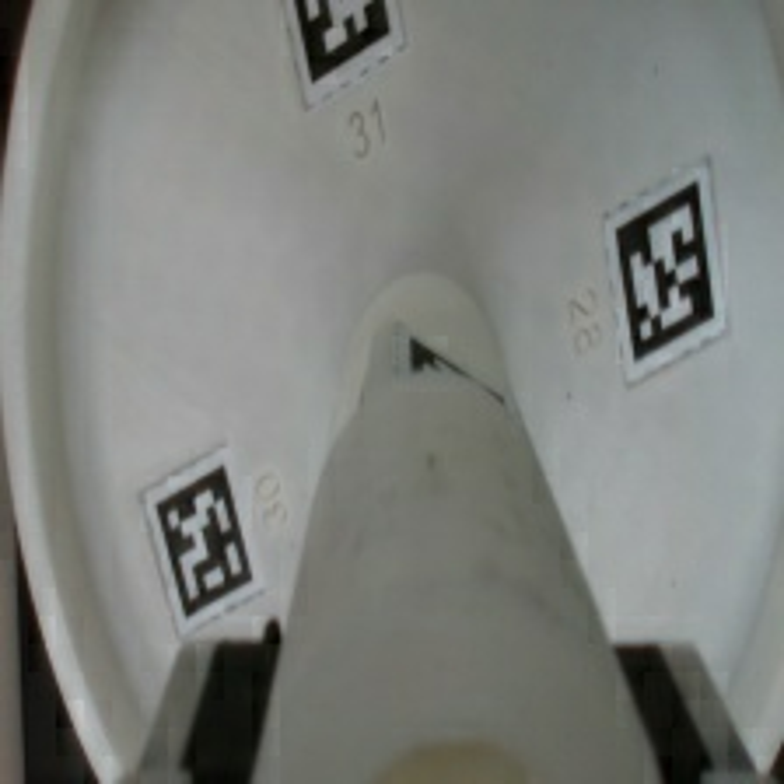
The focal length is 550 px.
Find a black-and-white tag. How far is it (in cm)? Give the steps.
Location: (663, 246)
Endpoints: (614, 280), (718, 266)
Size in the image = sqrt((718 - 614)^2 + (280 - 266)^2) = 105 px
Real size ≈ 2.5 cm
Depth = focal length * real size / size in the image = 550 * 2.5 / 105 = 13.1 cm
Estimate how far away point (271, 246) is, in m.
0.139
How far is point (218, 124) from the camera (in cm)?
13.5
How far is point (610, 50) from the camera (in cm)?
13.0
